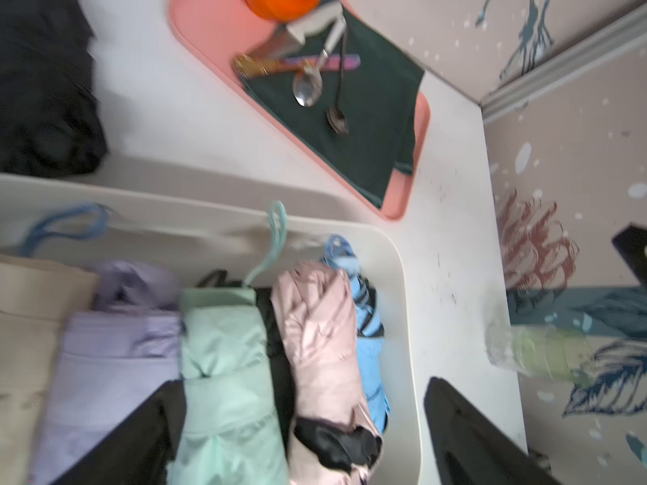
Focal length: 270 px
Operator: Give me the depth of the surface at [75, 440]. Round it.
Robot: 12 centimetres
Operator: delta depth the surface at [332, 20] vs the surface at [503, 465]? Round it.
Robot: 33 centimetres
Operator: At what distance from the camera does the surface at [1, 418] appear? Round it.
Robot: 11 centimetres
Operator: When you look at this picture and think about how far things are from the camera, which would you say is nearer, the surface at [32, 215] or the surface at [379, 132]?
Robot: the surface at [32, 215]
